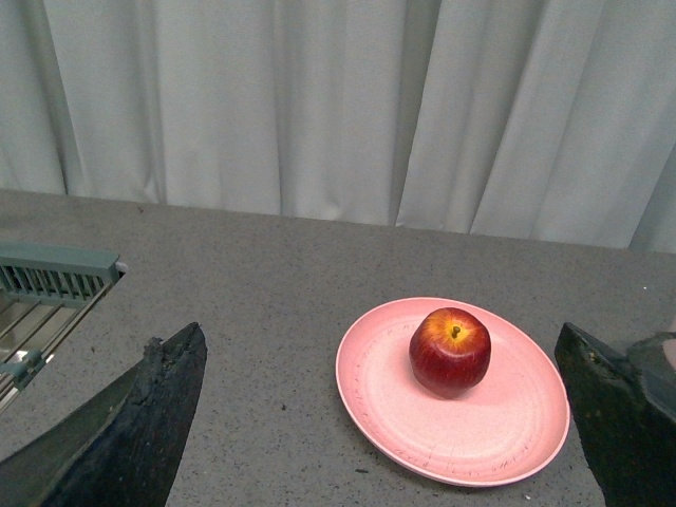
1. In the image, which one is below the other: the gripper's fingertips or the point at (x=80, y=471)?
The point at (x=80, y=471)
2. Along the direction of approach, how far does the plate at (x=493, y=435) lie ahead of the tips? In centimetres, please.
~17.9 cm
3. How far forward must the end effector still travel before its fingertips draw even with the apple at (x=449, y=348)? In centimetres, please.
~21.9 cm
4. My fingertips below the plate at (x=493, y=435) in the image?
Nope
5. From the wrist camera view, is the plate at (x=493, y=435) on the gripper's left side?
Nope
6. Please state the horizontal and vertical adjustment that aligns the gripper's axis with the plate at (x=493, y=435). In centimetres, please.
Right 13.7 cm, down 27.2 cm
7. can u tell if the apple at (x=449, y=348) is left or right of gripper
Right
